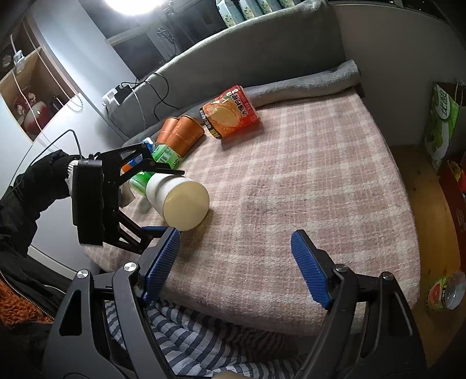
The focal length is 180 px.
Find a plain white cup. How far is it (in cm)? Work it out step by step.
Position in the image: (182, 200)
Edges: (165, 221), (187, 177)
Apparent size = sqrt((187 - 165)**2 + (221 - 177)**2) = 49 px
True size ~ 6.4 cm
Depth = focal length * true size / apparent size = 180 * 6.4 / 49 = 23.5 cm
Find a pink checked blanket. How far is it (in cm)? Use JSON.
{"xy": [316, 169], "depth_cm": 22.3}
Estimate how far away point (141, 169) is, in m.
0.22
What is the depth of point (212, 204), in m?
0.27
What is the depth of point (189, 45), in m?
0.97
